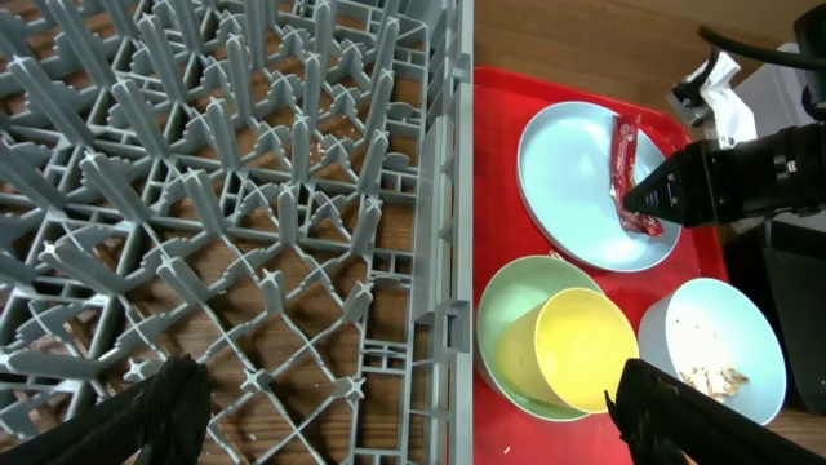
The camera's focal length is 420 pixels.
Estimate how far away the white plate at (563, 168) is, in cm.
40.6
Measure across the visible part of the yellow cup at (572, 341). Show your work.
Physical span ≈ 8.1 cm
Opposite edges: (538, 399), (600, 294)
Apparent span = √((600 − 538)² + (399 − 294)²) = 122 px
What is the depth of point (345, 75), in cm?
38.5
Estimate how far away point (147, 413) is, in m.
0.07
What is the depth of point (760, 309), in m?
0.40
